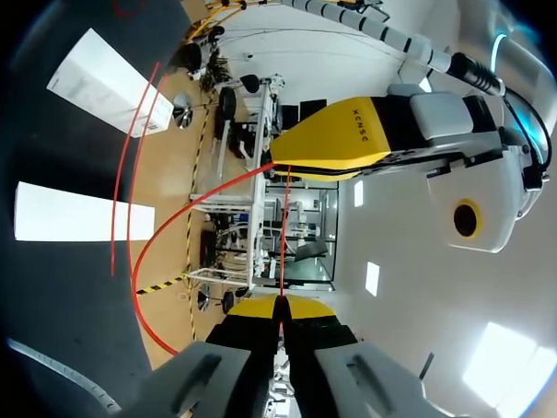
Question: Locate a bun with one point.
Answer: not in the image

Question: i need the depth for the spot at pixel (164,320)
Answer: 4 feet

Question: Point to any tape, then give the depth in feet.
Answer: (189,247), 6 feet

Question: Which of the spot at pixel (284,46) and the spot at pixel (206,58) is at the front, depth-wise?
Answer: the spot at pixel (206,58)

